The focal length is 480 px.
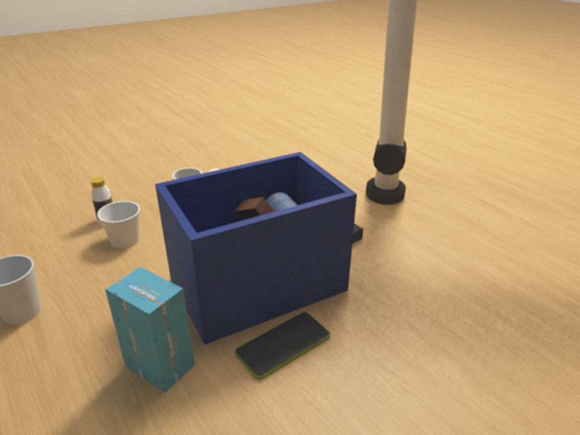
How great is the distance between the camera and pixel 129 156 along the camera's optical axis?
1466 millimetres

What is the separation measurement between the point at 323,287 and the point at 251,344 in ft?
0.587

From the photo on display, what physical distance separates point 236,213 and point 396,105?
0.469 meters

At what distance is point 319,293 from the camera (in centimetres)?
90.8

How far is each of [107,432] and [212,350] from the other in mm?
201

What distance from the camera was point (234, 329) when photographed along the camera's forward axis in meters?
0.841

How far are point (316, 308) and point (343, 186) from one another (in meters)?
0.238

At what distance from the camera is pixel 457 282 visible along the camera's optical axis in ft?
3.174

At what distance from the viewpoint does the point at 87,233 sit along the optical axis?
1.109 m

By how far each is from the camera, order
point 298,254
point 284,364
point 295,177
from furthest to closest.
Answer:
point 295,177, point 298,254, point 284,364

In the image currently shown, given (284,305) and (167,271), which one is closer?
(284,305)

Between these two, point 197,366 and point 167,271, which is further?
point 167,271

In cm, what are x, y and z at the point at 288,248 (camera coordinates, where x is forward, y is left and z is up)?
(81.1, 0.3, -5.4)

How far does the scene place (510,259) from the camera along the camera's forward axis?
3.394ft

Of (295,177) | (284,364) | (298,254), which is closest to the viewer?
(284,364)

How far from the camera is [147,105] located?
1.861 meters

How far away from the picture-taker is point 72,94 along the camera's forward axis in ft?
6.470

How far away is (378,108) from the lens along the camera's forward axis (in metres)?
1.855

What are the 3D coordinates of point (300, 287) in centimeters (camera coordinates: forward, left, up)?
(87.2, -1.9, -12.7)

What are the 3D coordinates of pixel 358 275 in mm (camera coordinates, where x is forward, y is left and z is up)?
(984, -141, -121)

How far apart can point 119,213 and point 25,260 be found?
0.253 metres

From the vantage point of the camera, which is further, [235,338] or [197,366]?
[235,338]

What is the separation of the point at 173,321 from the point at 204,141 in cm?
96.0
